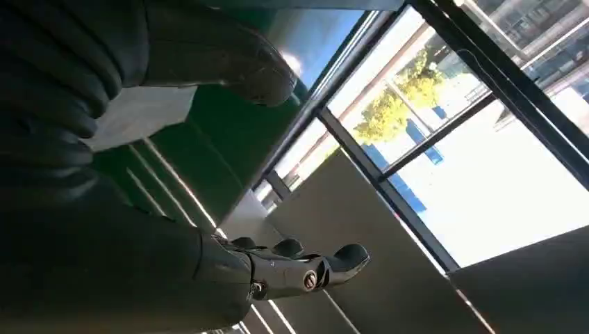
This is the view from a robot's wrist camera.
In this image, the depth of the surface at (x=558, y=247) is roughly 7 feet.
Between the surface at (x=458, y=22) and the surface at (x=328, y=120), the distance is 5 feet.
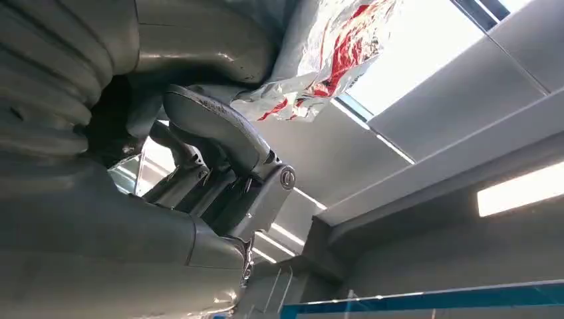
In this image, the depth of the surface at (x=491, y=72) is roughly 7 feet.
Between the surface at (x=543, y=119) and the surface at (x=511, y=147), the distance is 1 foot.
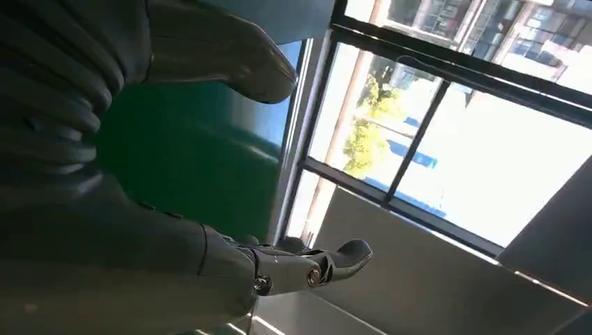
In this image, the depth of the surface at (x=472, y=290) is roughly 10 feet.
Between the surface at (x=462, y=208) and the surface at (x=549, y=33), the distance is 5 feet.
